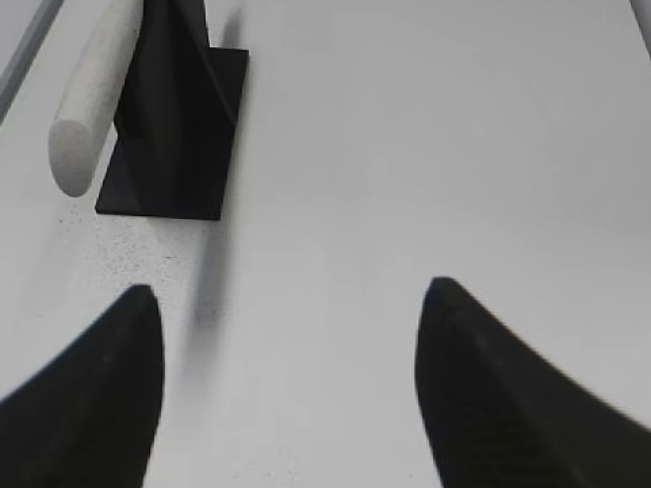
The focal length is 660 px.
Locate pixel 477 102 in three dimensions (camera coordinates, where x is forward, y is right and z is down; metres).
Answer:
(0.475, 0.109, -0.102)

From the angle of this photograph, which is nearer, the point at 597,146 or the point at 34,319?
the point at 34,319

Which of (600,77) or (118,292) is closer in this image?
(118,292)

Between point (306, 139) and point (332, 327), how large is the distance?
140mm

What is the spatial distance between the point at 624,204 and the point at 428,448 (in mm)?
207

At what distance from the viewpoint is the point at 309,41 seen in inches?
19.86

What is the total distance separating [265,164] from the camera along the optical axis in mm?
438

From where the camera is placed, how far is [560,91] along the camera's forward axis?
484 mm

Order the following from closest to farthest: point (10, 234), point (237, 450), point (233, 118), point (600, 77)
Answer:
point (237, 450)
point (10, 234)
point (233, 118)
point (600, 77)

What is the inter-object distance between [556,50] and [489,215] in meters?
0.17

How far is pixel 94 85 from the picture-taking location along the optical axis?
0.27m

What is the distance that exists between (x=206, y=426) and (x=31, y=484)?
29.1cm

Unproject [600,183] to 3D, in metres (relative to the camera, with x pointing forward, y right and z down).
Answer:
(0.439, 0.178, -0.040)

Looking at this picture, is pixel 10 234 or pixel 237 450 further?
pixel 10 234

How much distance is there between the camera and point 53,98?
464 mm

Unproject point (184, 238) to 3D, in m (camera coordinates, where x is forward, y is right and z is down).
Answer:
(0.404, -0.086, -0.003)

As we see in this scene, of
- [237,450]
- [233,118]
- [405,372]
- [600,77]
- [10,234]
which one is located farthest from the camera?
[600,77]

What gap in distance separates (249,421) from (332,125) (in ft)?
0.69

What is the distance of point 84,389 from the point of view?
8.4 centimetres

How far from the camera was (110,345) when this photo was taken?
94 mm

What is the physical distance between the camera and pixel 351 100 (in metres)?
0.47

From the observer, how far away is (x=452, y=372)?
102 mm

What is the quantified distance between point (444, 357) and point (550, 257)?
1.061 feet
